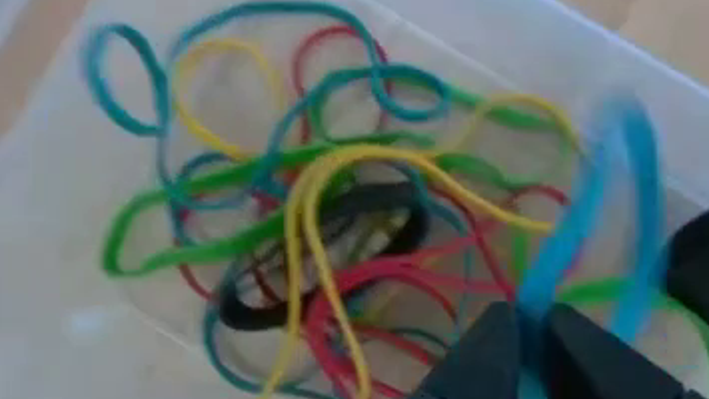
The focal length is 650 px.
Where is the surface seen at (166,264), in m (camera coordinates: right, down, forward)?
(-0.055, 0.020, 0.203)

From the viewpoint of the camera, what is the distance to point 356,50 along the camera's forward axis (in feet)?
0.653

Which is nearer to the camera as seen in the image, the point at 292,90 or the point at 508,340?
the point at 508,340

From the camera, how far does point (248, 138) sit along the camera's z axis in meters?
0.203

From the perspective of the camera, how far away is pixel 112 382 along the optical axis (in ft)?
0.679

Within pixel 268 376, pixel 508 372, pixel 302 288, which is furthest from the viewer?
pixel 268 376

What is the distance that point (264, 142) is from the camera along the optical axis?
0.202 metres

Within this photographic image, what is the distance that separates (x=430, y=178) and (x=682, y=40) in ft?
0.293

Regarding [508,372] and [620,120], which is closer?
[508,372]

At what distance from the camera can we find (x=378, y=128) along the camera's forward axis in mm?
196

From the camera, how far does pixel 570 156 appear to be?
0.613ft

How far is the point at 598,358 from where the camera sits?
0.256 ft

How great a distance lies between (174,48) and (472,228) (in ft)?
0.349

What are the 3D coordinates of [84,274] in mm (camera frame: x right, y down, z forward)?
(-81, 23, 210)

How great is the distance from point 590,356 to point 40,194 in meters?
0.185

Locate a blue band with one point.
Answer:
(586, 218)

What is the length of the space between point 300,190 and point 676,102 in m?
0.114

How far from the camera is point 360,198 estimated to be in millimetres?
173
